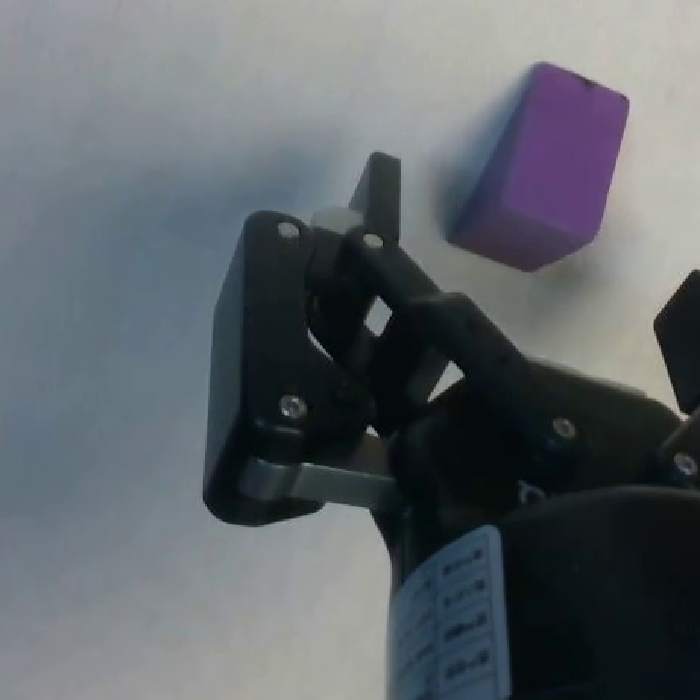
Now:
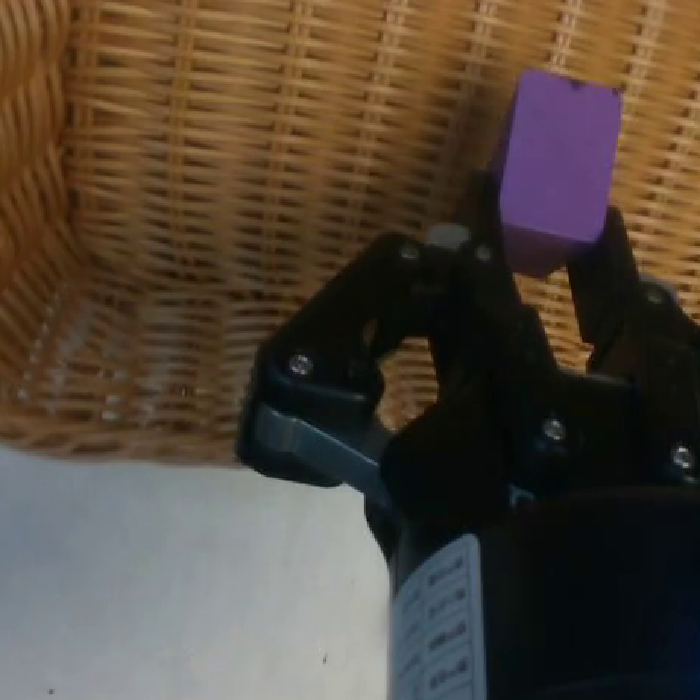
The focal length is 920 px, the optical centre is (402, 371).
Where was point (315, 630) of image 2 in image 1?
out of view
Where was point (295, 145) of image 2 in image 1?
out of view
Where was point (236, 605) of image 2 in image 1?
[659, 187]
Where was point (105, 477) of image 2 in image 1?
out of view
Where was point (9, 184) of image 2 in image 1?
out of view
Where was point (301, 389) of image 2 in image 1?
moved
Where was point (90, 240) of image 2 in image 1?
out of view
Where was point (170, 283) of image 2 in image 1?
out of view
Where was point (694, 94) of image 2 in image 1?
out of view
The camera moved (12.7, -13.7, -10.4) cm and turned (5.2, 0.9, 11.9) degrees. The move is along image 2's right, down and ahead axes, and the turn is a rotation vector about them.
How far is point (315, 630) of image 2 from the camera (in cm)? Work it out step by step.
Same point in image 1: out of view, so can't triangulate
Depth ≈ 38.8 cm
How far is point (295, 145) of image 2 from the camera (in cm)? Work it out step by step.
Same point in image 1: out of view, so can't triangulate
Depth ≈ 27.3 cm
